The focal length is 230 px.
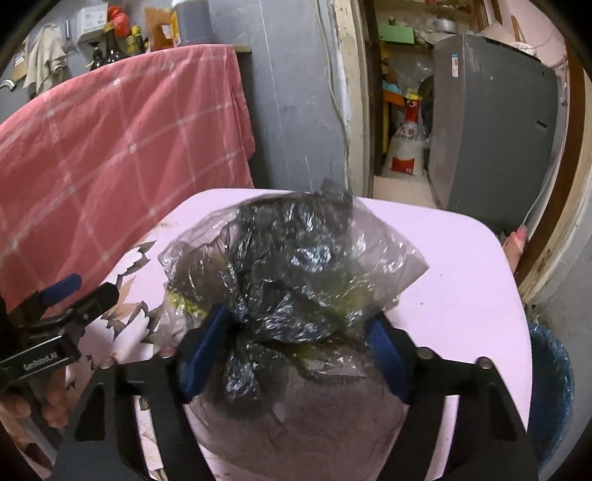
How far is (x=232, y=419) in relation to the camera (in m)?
0.100

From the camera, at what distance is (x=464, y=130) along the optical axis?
568mm

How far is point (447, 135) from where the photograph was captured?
0.742 metres

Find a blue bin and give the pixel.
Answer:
(551, 389)

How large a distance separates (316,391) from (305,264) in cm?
7.4

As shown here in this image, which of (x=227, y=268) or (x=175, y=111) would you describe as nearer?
(x=227, y=268)

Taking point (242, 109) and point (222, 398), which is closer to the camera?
point (222, 398)

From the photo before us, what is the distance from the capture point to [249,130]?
468 millimetres

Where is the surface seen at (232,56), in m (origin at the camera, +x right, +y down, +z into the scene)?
(-0.128, -0.397, 0.336)

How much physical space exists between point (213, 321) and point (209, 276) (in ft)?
0.101

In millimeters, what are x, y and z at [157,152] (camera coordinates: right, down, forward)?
(-202, -141, 273)

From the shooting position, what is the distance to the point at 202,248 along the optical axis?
0.126m

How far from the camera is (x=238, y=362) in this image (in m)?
0.103

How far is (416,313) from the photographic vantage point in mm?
146

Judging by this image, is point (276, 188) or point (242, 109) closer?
point (242, 109)

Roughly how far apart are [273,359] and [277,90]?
546mm

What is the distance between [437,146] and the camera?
0.914 metres

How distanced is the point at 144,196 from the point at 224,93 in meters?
0.254
